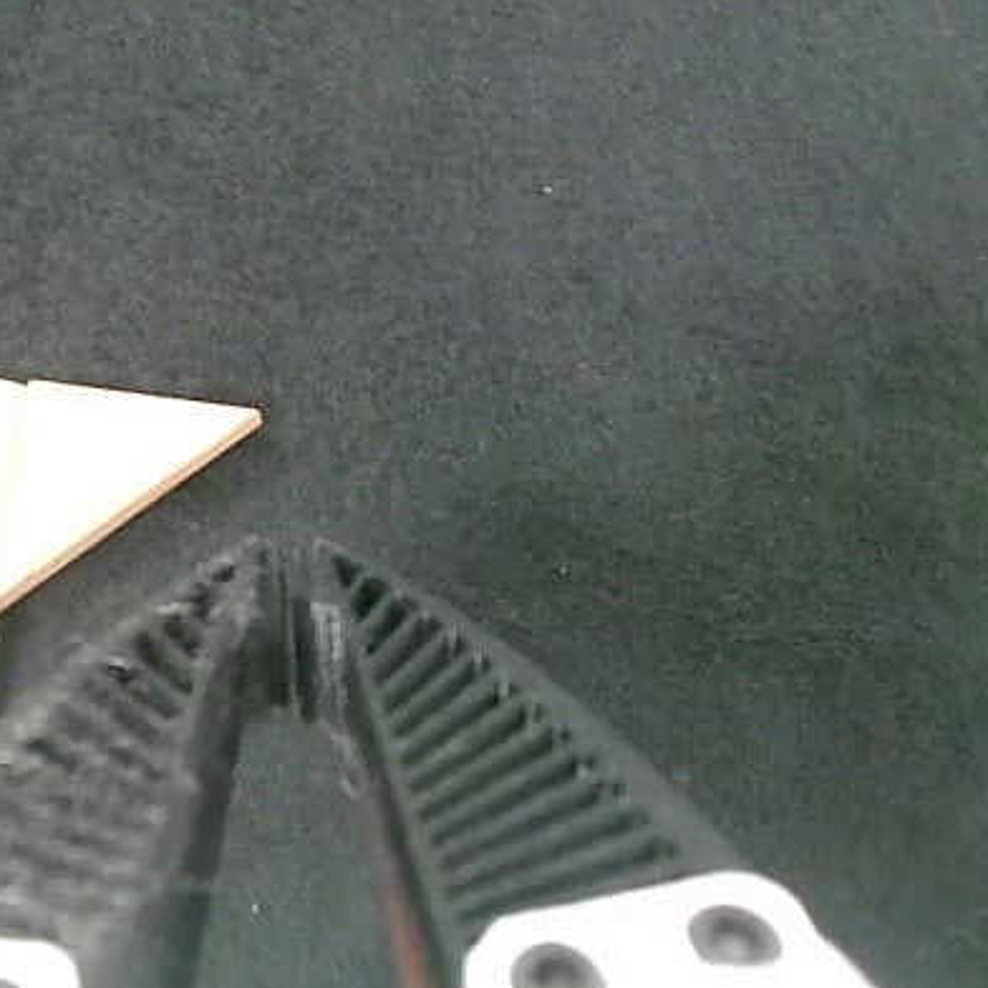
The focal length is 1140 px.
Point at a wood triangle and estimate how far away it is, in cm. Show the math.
Pixel: (102, 480)
Endpoints: (30, 382), (130, 521)
Span in pixels = sqrt((130 - 30)**2 + (521 - 382)**2) = 171 px
Physical span ~ 2.6 cm
Depth = focal length * physical span / span in pixels = 1140 * 2.6 / 171 = 17.3 cm
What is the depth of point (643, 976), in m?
0.075
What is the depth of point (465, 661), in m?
0.108
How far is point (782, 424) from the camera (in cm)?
19.3
